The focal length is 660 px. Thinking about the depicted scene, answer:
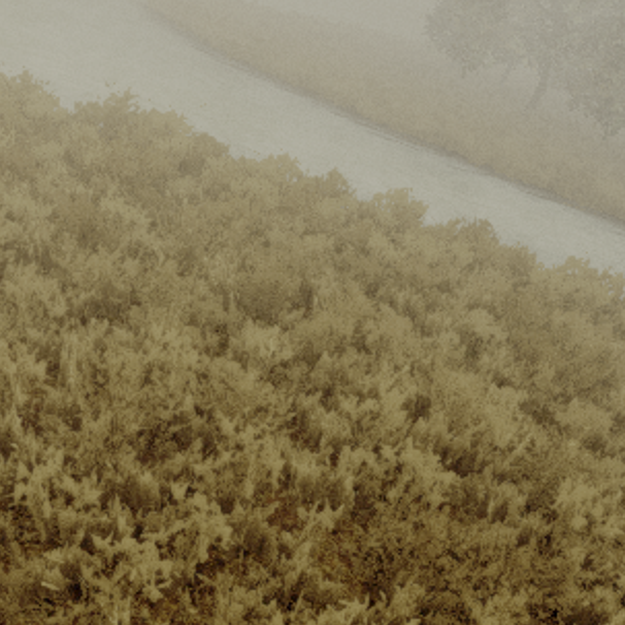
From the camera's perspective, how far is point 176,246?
7.26 m

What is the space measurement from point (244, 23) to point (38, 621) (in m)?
25.5

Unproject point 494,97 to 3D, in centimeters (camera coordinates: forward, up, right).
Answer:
(2860, 856, 753)

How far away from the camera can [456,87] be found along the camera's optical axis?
29.7m

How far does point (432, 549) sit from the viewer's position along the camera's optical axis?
12.3ft

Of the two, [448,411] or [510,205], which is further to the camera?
[510,205]

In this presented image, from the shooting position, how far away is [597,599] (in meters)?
4.15

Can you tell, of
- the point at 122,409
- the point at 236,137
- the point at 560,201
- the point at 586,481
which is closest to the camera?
the point at 122,409

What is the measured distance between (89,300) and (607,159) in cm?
2116

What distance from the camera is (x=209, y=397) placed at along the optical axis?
15.3 feet

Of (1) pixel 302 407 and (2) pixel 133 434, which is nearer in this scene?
(2) pixel 133 434

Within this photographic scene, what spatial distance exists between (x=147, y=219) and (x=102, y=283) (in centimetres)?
142

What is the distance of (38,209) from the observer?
6.87m

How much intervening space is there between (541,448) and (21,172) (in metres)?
6.13

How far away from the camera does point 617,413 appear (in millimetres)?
6873

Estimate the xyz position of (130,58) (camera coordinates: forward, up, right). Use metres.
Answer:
(17.82, 6.16, -4.50)

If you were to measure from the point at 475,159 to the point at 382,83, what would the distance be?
538 centimetres

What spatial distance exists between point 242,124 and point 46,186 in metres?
8.42

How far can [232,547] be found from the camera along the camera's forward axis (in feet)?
12.9

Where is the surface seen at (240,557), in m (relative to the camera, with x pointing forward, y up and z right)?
(4.00, -1.56, -0.45)

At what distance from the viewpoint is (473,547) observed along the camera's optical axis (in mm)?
4312

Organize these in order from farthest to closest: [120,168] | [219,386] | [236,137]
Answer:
1. [236,137]
2. [120,168]
3. [219,386]

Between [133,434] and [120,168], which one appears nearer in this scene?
[133,434]
